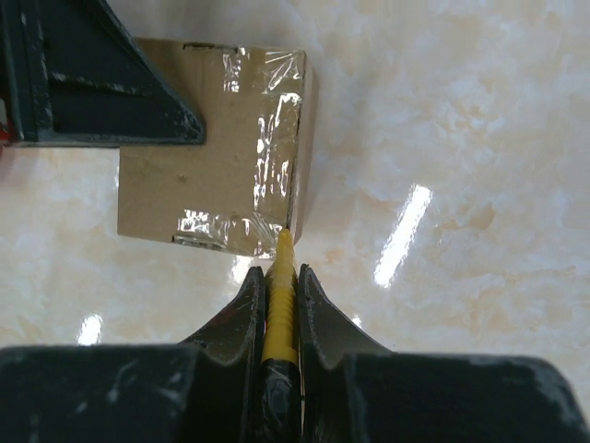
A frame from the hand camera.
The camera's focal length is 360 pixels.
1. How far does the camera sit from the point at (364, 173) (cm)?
Looks like 26.0cm.
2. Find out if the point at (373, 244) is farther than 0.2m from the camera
Yes.
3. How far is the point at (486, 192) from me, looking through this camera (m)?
0.257m from the camera.
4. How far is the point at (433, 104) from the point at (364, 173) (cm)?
Straight line: 6.5cm.
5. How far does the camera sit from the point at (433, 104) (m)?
0.245m or so.
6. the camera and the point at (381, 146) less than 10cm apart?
No.
